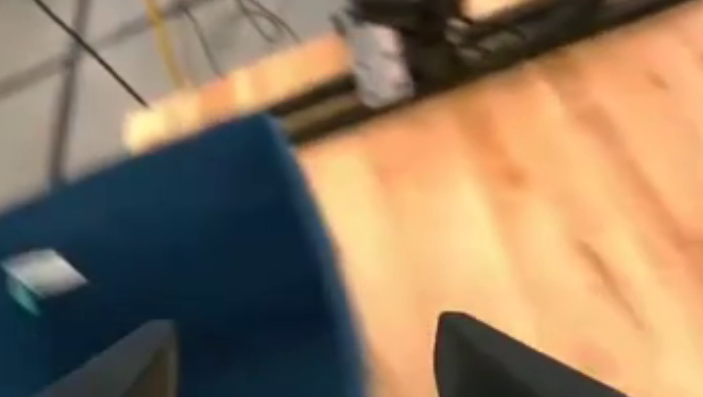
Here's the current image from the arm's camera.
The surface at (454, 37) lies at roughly 74.6 cm from the camera.
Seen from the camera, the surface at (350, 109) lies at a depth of 75.4 cm.
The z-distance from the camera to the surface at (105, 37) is 261.7 cm.
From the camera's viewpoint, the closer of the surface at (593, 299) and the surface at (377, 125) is the surface at (593, 299).
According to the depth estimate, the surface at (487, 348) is 9.4 cm from the camera.
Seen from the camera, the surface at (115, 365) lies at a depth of 8.0 cm.
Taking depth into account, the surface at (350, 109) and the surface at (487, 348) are 67.1 cm apart.
